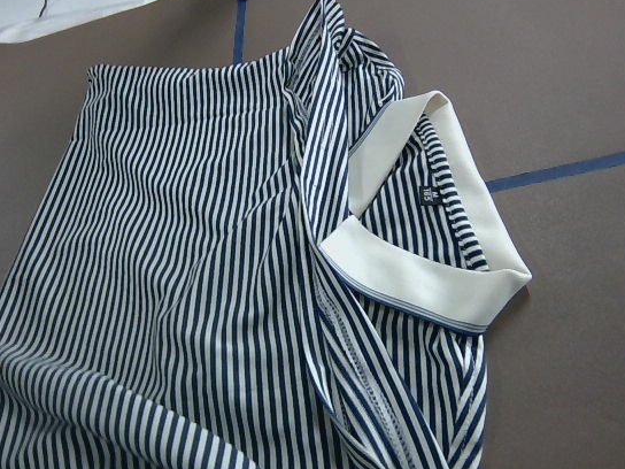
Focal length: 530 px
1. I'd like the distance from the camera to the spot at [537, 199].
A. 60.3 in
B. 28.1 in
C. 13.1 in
C.
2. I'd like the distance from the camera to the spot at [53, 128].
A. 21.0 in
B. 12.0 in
A.
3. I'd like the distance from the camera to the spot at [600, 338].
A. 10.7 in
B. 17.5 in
A.
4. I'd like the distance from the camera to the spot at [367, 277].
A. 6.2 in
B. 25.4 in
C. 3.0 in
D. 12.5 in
D.
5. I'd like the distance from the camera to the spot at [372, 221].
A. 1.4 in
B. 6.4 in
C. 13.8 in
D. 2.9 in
C.
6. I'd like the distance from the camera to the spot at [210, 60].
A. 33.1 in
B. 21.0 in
B.
